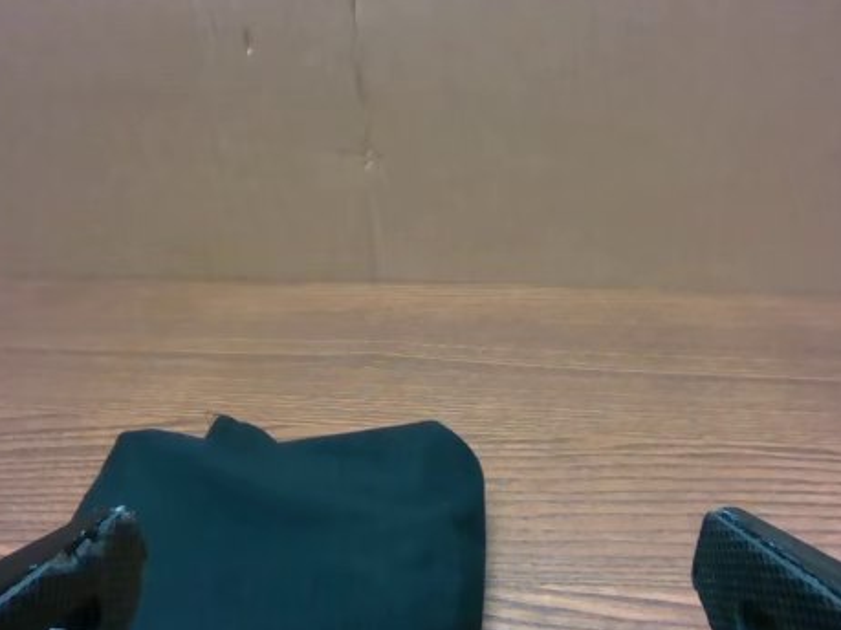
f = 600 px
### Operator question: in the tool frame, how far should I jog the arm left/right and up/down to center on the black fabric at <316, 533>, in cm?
Shift 4.5cm left and 12.0cm down.

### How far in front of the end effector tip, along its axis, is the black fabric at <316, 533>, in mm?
124mm ahead.

